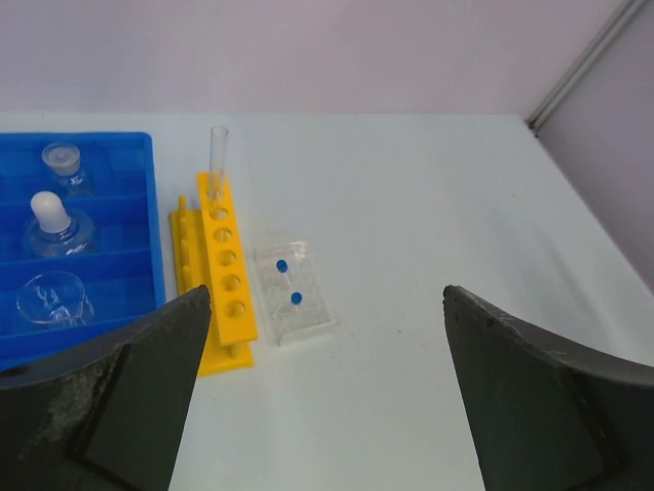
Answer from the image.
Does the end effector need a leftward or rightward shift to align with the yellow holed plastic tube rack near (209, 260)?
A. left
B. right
A

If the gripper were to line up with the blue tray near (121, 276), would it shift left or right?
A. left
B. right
A

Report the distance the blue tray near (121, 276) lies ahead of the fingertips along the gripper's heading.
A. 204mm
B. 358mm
A

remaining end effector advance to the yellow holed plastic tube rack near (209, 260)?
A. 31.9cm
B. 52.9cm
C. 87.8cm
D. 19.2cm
D

